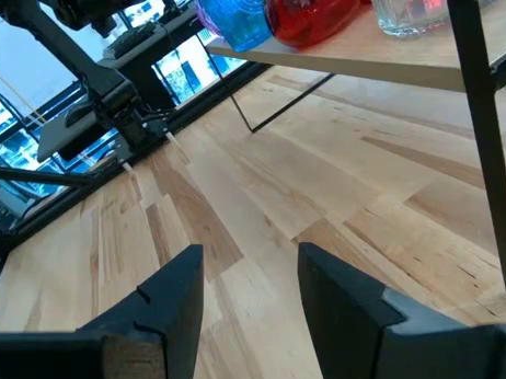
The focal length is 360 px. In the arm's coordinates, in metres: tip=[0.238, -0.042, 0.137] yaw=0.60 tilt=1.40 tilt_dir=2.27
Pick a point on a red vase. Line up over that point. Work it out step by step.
Red vase: pixel (305, 21)
Where the gripper would land: below the picture
Error right in the picture: about 0.064 m
Error up in the picture: about 0.183 m
Picture right, in the arm's axes = (cos(yaw), sin(yaw)) = (cos(0.60), sin(0.60)) = (0.825, 0.565)
Picture up, in the arm's axes = (-sin(yaw), cos(yaw)) = (-0.565, 0.825)
Move = error right * picture right + error up * picture up = 0.064 * (0.825, 0.565) + 0.183 * (-0.565, 0.825) = (-0.051, 0.187) m
Goal = tip + move = (0.238, -0.042) + (-0.051, 0.187) = (0.187, 0.145) m
Distance to move = sqrt((-0.051)^2 + 0.187^2) = 0.194 m
Lined up to begin with (within 0.02 m)? 0.194 >= 0.02, so no
